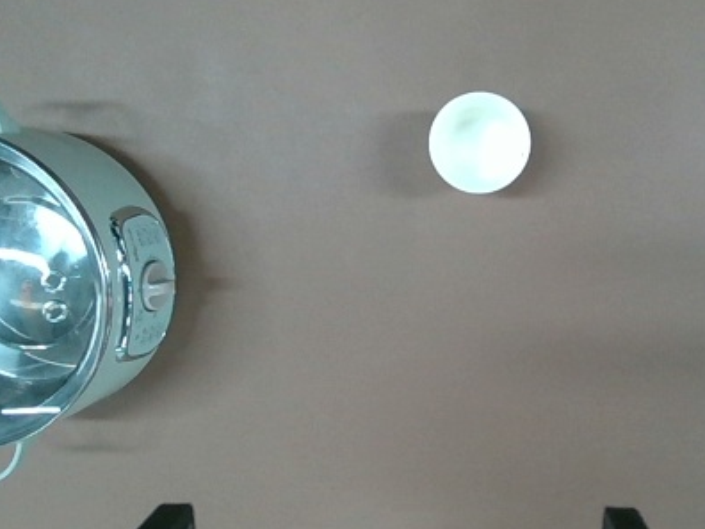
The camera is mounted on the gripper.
closer to camera: point 226,282 or point 102,227? Point 102,227 is nearer the lens.
How much distance separates the camera from point 193,161? Use cm. 65 cm, roughly.
Report the depth value at point 659,89. Use cm. The depth is 58 cm.
Camera-to-point 397,301 range? Use cm. Approximately 63 cm.
is point 449,145 closer than 120 cm to the camera
Reply YES or NO. YES
For this image, determine the depth of point 634,367. Use cm. About 61 cm.
